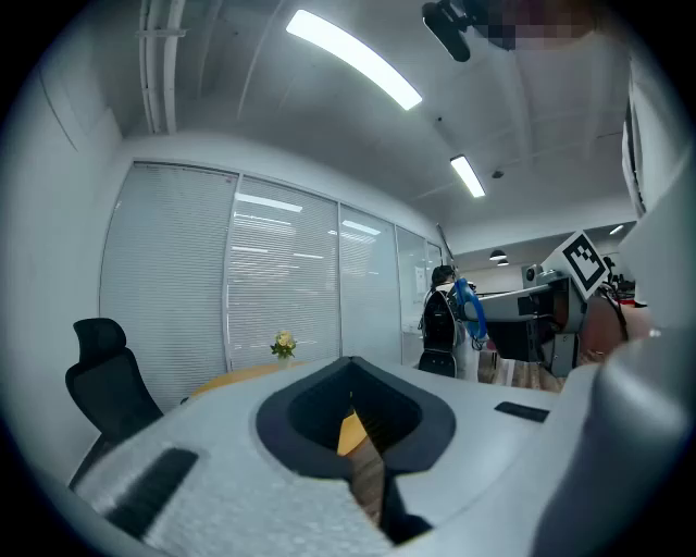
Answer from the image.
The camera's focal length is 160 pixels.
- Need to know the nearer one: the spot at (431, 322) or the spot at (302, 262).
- The spot at (431, 322)
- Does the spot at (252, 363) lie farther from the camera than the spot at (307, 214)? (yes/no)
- No
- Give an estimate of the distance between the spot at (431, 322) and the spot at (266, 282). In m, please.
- About 1.41m
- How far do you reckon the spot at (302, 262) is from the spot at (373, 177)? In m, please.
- About 1.90m
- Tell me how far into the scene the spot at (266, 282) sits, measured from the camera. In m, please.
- About 1.32m
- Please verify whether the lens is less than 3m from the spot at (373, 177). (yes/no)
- Yes
